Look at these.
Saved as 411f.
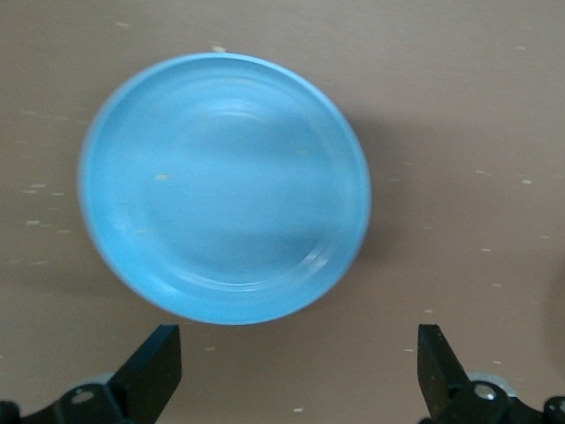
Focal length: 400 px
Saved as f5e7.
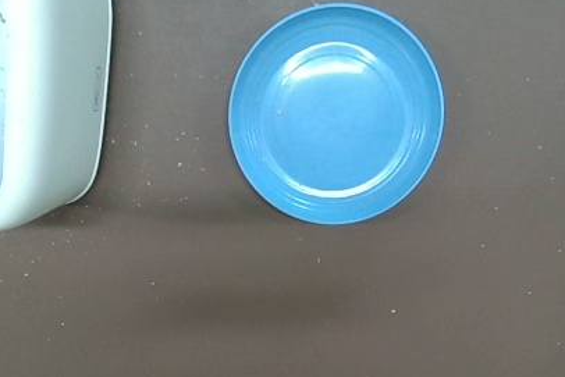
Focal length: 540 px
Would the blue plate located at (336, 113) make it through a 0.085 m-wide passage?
Nope.
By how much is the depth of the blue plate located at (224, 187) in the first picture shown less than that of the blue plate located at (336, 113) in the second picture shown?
0.211 m.
